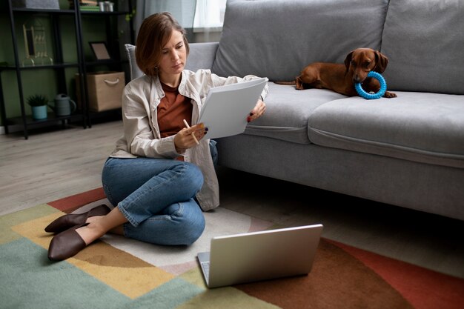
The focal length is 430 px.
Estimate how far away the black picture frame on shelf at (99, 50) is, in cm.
372.7
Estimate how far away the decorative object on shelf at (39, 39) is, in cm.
335.9
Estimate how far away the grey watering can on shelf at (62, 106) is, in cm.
333.8
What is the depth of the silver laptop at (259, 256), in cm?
118.1
